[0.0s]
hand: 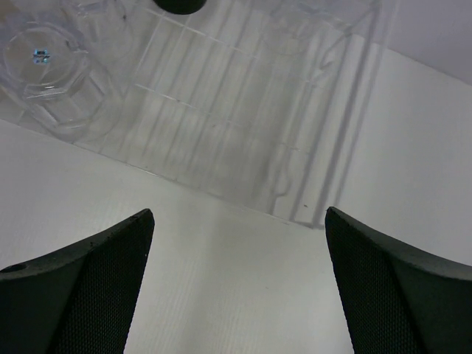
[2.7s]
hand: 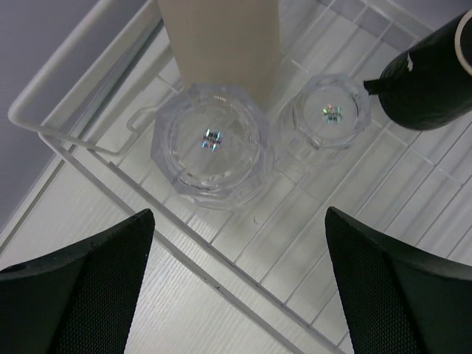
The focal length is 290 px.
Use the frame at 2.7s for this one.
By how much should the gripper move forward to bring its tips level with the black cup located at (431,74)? Estimated 89 mm.
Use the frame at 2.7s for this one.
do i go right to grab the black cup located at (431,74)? yes
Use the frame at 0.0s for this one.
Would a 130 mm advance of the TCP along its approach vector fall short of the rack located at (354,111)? yes
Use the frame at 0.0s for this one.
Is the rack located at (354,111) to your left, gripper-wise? no
